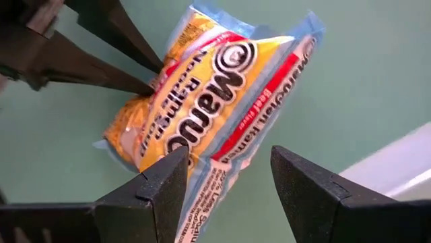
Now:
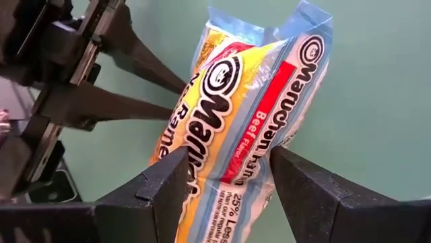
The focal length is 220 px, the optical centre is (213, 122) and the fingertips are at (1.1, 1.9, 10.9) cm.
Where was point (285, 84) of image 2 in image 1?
[290, 71]
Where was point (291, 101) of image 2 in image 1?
[289, 85]
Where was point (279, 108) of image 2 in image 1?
[282, 89]
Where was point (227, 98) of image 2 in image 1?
[242, 75]
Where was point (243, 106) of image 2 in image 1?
[255, 84]
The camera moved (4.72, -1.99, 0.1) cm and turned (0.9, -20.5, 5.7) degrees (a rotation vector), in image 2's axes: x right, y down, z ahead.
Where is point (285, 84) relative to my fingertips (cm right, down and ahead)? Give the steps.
In image 1: (290, 71)
Lens distortion: small
Corrected for the turn = (290, 71) rotated by (-0.9, 20.5, -5.7) degrees = (388, 50)
Disparity in x = 388 - 285 = 103 px
Pixels from centre = 388 - 213 = 175 px
Depth = (focal length * move right - pixels from centre * move ahead) / disparity = (220 * 4.72 - 175 * 0.1) / 103 = (1038.4 - 17.5) / 103 = 1020.9 / 103 = 9.9 cm
Right of the camera = (x - centre x) * depth / focal length = (285 - 213) * 9.9 / 220 = 3.2 cm
Down from the camera = (y - centre y) * depth / focal length = (84 - 122) * 9.9 / 220 = -1.7 cm
From the fingertips = (right, down, depth) - fingertips = (3.2, -1.7, 9.9) - (1.1, 1.9, 10.9) = (2.1, -3.6, -1.0) cm
Would closing now pinch that exact spot? no
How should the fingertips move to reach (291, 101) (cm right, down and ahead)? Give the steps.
In image 1: (289, 85)
Lens distortion: small
Corrected for the turn = (289, 85) rotated by (-0.9, 20.5, -5.7) degrees = (389, 67)
Disparity in x = 389 - 291 = 98 px
Pixels from centre = 389 - 213 = 176 px
Depth = (focal length * move right - pixels from centre * move ahead) / disparity = (220 * 4.72 - 176 * 0.1) / 98 = (1038.4 - 17.6) / 98 = 1020.8 / 98 = 10.4 cm
Right of the camera = (x - centre x) * depth / focal length = (291 - 213) * 10.4 / 220 = 3.7 cm
Down from the camera = (y - centre y) * depth / focal length = (101 - 122) * 10.4 / 220 = -1.0 cm
From the fingertips = (right, down, depth) - fingertips = (3.7, -1.0, 10.4) - (1.1, 1.9, 10.9) = (2.6, -2.9, -0.5) cm
Would closing now pinch that exact spot? no
